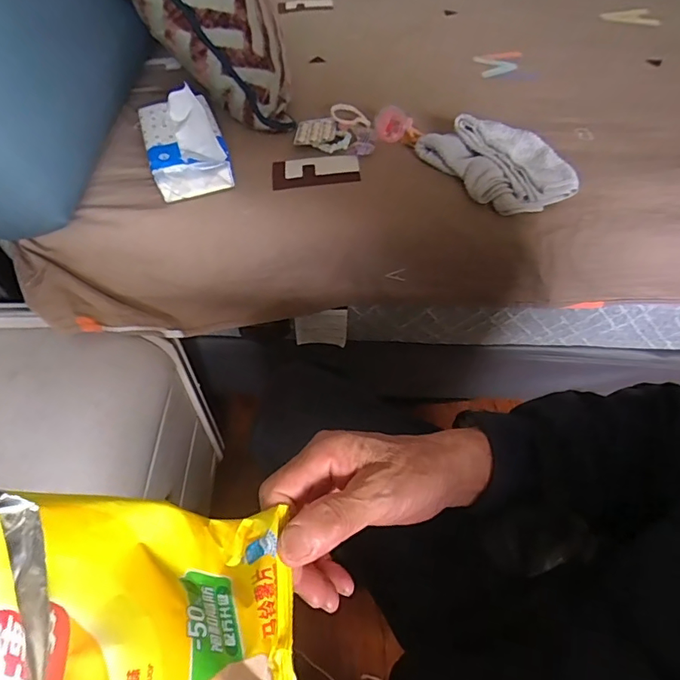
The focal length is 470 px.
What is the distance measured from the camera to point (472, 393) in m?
0.870

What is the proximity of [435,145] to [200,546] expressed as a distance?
22.07 inches

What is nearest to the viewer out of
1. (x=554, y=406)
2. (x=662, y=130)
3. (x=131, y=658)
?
(x=131, y=658)

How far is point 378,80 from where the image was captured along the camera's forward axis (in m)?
0.808

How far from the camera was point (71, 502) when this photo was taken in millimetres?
183

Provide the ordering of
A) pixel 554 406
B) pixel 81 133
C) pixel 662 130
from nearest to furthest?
pixel 554 406, pixel 81 133, pixel 662 130

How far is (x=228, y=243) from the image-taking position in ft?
1.949

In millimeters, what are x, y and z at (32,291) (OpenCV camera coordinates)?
(-354, -56, 545)

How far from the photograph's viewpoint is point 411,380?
835 mm

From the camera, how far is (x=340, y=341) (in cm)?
74.1

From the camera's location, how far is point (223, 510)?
3.114 ft

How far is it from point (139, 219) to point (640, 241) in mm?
629

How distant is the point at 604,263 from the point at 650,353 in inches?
9.86

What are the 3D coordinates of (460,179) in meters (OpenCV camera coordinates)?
(0.154, -0.205, 0.603)

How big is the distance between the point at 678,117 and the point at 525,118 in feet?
0.787

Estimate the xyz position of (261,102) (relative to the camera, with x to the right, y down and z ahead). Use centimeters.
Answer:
(-10.8, -32.4, 64.7)

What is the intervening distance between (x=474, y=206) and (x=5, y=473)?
0.591 metres

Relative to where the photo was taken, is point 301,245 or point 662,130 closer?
point 301,245

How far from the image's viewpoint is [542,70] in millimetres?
811

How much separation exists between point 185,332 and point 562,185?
51.6cm

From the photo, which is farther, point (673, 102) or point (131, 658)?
point (673, 102)

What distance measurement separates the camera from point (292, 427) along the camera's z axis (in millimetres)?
494
